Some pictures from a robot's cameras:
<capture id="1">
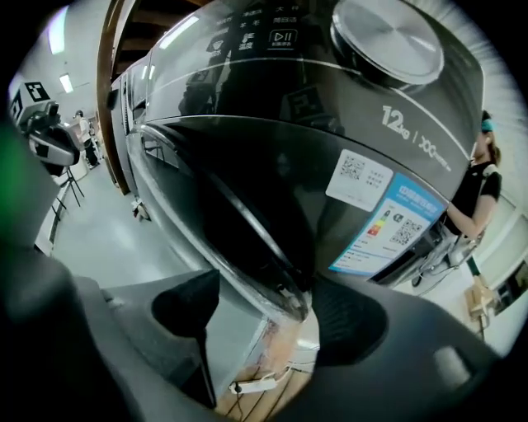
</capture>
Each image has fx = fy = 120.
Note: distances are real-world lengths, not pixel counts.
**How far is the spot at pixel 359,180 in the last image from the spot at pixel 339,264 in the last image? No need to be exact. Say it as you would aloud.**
Ninety-three millimetres

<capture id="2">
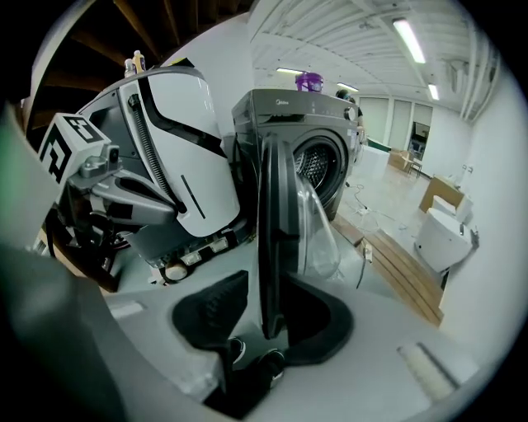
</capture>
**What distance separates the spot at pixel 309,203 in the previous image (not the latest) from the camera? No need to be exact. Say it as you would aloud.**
Ninety-eight millimetres

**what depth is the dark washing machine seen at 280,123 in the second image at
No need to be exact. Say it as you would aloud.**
Three hundred ninety-seven millimetres

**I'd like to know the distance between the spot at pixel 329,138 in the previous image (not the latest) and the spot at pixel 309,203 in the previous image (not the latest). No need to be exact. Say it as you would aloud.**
Fifty-one millimetres

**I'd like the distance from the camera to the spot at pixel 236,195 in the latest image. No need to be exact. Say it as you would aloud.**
Seven hundred thirty-three millimetres

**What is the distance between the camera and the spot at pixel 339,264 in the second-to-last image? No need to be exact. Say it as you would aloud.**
One hundred eighteen millimetres

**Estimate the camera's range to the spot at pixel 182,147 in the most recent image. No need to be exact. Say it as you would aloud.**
Four hundred two millimetres

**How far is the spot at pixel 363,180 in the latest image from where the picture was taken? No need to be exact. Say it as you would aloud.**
Two thousand one hundred thirty millimetres

